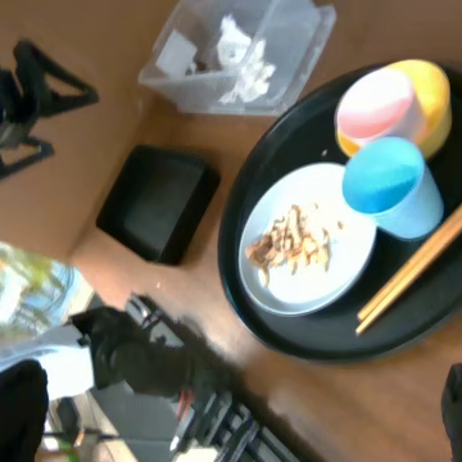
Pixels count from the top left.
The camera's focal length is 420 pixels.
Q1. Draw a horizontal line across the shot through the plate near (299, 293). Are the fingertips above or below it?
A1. below

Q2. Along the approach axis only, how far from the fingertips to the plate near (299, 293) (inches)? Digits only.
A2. 12.8

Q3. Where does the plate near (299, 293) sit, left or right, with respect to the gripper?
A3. right

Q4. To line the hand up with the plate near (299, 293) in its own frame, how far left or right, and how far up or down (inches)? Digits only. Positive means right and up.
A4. 2.4, -7.4

